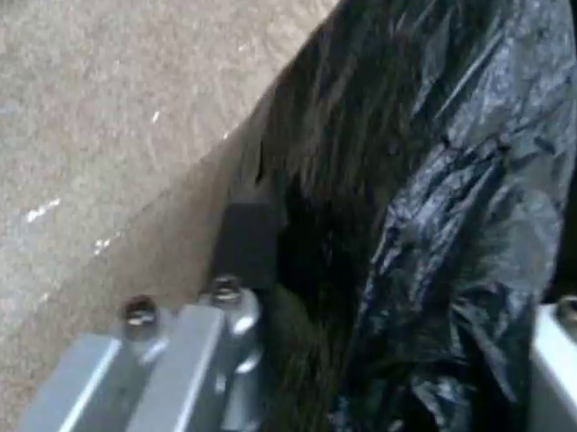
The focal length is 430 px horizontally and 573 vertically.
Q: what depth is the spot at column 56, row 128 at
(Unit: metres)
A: Approximately 0.297 m
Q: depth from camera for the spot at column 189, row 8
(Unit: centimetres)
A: Approximately 35.7 cm
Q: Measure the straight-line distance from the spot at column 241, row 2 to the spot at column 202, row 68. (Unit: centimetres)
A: Approximately 6.6 cm
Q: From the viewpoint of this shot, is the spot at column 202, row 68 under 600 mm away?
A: Yes
